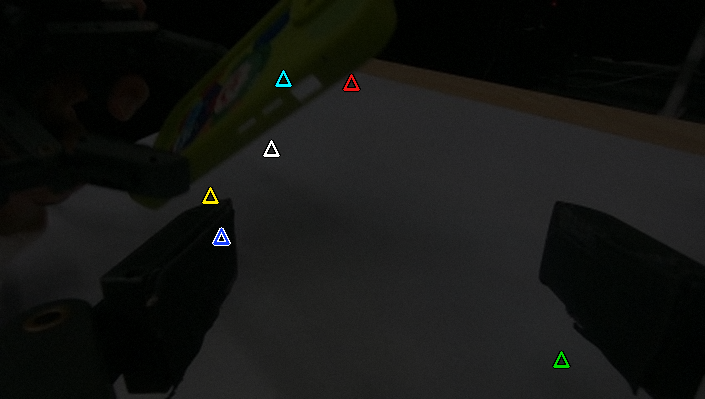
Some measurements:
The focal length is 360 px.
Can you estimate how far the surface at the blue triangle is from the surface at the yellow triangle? 30.4 centimeters.
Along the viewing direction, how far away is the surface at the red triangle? 53.6 centimeters.
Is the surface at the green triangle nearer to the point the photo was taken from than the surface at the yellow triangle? Yes.
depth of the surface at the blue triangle 8.2 centimeters.
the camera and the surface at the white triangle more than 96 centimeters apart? No.
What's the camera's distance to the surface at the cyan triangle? 12.2 centimeters.
